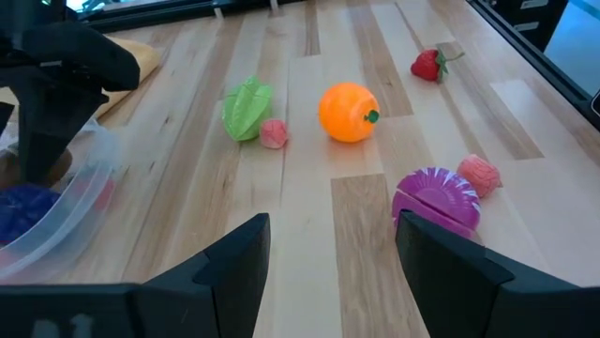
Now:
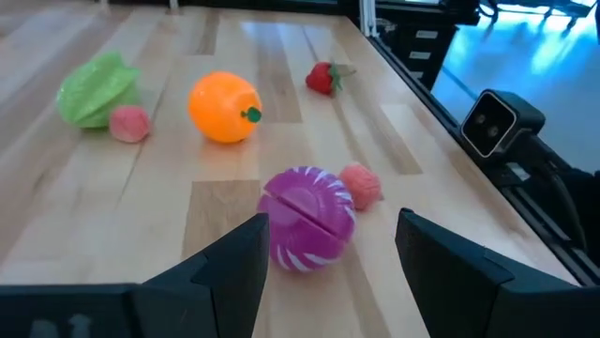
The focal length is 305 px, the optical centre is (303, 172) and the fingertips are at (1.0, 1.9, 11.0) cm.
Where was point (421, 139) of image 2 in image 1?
[540, 118]
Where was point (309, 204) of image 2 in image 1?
[441, 202]
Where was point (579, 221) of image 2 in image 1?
out of view
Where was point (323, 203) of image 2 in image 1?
[453, 200]
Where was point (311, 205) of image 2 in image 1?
[443, 202]
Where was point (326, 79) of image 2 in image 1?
[433, 67]
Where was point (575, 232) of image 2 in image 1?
out of view
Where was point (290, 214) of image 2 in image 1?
[426, 211]
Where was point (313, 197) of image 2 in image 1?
[444, 196]
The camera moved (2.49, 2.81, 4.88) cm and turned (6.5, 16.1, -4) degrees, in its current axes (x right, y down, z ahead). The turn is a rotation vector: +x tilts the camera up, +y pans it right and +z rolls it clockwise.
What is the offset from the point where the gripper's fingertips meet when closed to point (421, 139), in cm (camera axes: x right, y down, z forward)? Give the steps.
Same point in image 1: (540, 118)
Lens distortion: small
Without the rotation = (540, 118) rotated by (-6.5, -16.1, 4) degrees = (425, 170)
Disparity in y = 170 - 139 = 31 px
Pixels from centre = 170 - 172 = -2 px
Depth = (focal length · move down - pixels from centre · move ahead) / disparity = (305 · 2.81 - (-2) · 4.88) / 31 = (857.05 - (-9.76)) / 31 = 866.81 / 31 = 28.0 cm
Right of the camera = (x - centre x) · depth / focal length = (421 - 303) · 28.0 / 305 = 10.8 cm
Down from the camera = (y - centre y) · depth / focal length = (139 - 172) · 28.0 / 305 = -3.0 cm
Offset = (right, down, depth) - fingertips = (10.8, -3.0, 28.0) - (1.0, 1.9, 11.0) = (9.8, -4.9, 17.0) cm
If I closed now, would that point be between the fingertips? no
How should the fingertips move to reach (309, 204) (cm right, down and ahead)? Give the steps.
Same point in image 1: (441, 202)
Lens distortion: small
Without the rotation = (441, 202) rotated by (-6.5, -16.1, 4) degrees = (345, 240)
Disparity in x = 345 - 309 = 36 px
Pixels from centre = 345 - 303 = 42 px
Depth = (focal length · move right - pixels from centre · move ahead) / disparity = (305 · 2.49 - 42 · 4.88) / 36 = (759.45 - 204.96) / 36 = 554.49 / 36 = 15.4 cm
Right of the camera = (x - centre x) · depth / focal length = (309 - 303) · 15.4 / 305 = 0.3 cm
Down from the camera = (y - centre y) · depth / focal length = (204 - 172) · 15.4 / 305 = 1.6 cm
Offset = (right, down, depth) - fingertips = (0.3, 1.6, 15.4) - (1.0, 1.9, 11.0) = (-0.7, -0.3, 4.4) cm
If I closed now, would that point be between the fingertips? no
